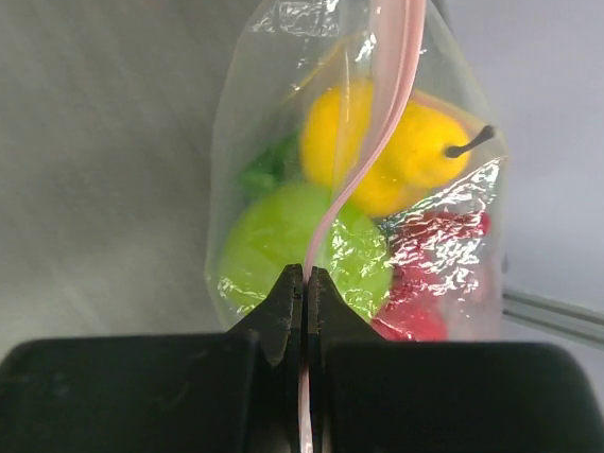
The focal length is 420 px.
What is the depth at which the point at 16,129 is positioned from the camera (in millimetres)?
244

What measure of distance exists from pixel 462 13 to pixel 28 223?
412 millimetres

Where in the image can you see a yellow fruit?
(425, 152)

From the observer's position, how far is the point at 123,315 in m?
0.288

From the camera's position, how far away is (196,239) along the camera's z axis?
311 mm

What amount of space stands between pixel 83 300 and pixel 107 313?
0.018 metres

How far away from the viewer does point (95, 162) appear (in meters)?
0.269

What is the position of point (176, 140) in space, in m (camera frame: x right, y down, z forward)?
(-0.088, -0.060, 0.295)

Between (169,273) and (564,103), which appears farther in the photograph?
(564,103)

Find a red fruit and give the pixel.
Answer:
(410, 281)

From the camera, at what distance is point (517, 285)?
53.9 cm

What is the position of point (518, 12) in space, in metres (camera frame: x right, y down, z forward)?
(0.194, -0.192, 0.364)

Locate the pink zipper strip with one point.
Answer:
(385,109)

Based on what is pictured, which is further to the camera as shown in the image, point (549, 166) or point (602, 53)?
point (549, 166)

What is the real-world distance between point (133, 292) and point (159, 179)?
0.080m

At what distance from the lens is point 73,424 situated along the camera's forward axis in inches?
1.24

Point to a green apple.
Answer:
(265,253)

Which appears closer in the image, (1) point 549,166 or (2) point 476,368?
(2) point 476,368

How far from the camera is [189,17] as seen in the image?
0.291 meters

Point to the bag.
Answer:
[251, 135]

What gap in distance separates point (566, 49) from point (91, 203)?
397mm

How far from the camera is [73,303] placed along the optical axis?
270 millimetres
